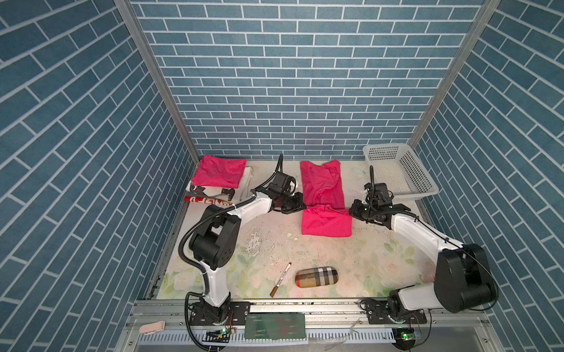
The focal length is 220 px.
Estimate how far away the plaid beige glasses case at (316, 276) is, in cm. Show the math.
Edges: (295, 279), (338, 274)
Real size ≈ 16.2 cm
Size in the image = sqrt((338 - 295)^2 + (279 - 274)^2) = 43 px
Depth = focal length * real size / size in the image = 220 * 16.2 / 43 = 82.9 cm
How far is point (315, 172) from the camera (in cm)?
114.8
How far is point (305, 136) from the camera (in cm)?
114.2
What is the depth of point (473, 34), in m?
0.77
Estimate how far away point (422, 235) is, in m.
0.53
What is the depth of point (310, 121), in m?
1.07
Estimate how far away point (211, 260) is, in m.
0.50
